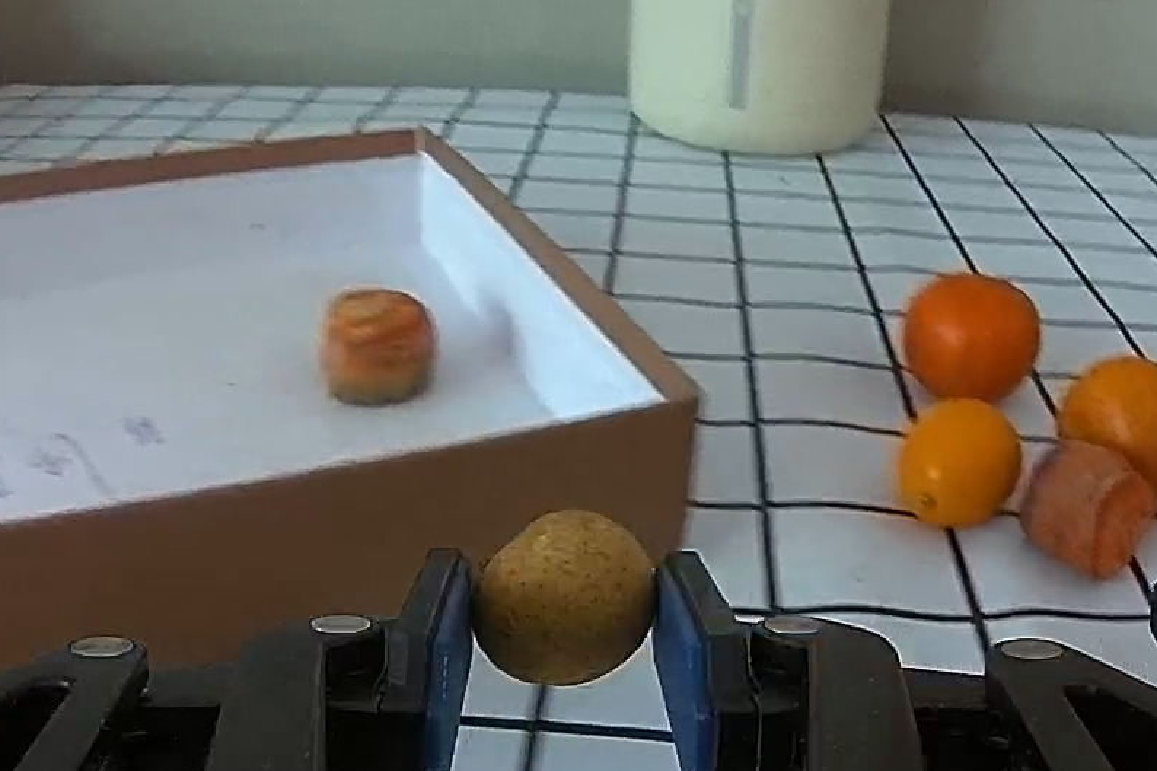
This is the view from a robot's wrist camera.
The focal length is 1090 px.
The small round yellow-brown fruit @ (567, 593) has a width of 25 millimetres.
